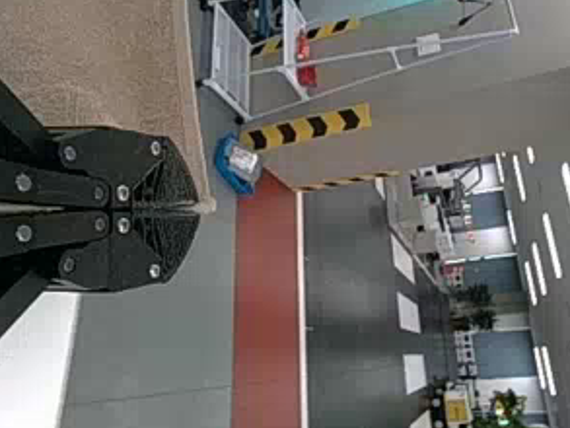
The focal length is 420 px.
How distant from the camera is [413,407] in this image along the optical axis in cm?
612.0

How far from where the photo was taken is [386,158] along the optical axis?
2682 millimetres

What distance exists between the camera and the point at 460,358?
13.47 metres

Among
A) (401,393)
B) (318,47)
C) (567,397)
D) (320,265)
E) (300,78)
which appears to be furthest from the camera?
(567,397)

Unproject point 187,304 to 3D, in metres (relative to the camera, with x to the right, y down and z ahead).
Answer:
(-0.415, 0.393, 1.911)

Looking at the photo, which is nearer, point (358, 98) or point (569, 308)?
point (358, 98)

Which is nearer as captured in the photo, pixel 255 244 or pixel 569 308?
pixel 255 244

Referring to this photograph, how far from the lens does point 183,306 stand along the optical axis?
1892 millimetres

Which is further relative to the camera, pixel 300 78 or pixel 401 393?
pixel 401 393

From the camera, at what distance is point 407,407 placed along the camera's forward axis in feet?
18.82

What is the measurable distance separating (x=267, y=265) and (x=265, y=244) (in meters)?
0.13

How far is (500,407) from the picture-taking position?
330.84 inches

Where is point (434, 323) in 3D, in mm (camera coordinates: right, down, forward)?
(3649, 2685, 9948)

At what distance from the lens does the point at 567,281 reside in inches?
266.65

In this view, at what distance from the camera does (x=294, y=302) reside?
9.590 feet

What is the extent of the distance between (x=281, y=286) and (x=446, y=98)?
60.36 inches

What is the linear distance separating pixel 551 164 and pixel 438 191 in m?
3.22

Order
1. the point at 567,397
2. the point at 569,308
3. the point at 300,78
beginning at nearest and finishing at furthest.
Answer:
1. the point at 300,78
2. the point at 569,308
3. the point at 567,397

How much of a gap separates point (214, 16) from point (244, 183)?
948mm

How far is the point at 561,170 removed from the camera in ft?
19.80

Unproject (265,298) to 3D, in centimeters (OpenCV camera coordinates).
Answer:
(-10.8, 50.5, 256.9)

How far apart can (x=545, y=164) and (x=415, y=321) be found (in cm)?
367.6

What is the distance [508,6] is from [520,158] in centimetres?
841.7
